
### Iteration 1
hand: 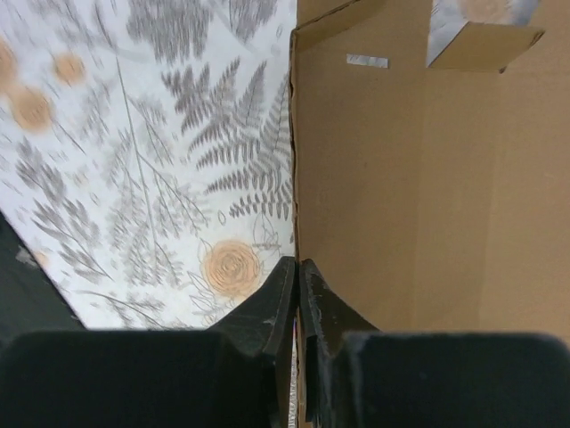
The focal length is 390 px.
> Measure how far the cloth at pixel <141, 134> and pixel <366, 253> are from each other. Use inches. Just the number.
6.7
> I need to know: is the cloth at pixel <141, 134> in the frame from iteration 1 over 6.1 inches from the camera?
yes
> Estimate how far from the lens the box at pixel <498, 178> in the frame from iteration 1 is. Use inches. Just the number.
9.5

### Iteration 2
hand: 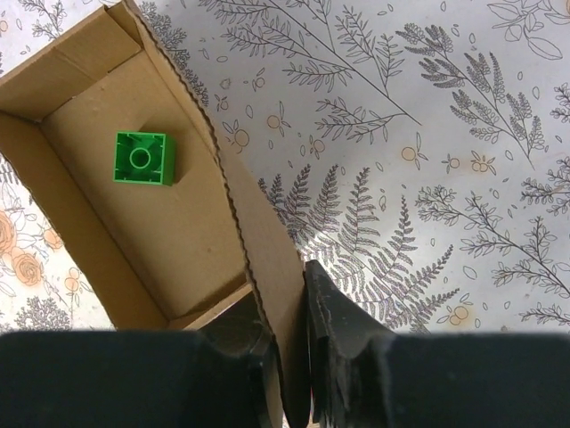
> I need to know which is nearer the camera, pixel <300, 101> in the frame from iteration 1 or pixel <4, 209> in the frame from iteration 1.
pixel <300, 101> in the frame from iteration 1
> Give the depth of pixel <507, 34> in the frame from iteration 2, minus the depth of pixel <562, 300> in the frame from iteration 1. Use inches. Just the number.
-1.4
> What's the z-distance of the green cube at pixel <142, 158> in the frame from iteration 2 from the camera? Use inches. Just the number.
10.1
